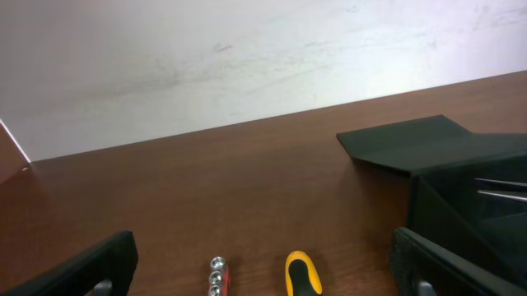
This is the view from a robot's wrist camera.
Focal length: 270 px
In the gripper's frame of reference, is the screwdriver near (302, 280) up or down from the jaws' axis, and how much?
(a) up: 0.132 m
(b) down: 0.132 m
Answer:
b
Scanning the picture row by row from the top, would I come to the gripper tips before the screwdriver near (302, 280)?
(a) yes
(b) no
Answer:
a
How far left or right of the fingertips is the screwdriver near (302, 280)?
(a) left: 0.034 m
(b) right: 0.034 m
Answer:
b
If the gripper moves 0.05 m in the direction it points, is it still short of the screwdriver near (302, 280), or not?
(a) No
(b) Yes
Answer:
b
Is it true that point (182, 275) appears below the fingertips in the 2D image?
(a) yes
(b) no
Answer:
a
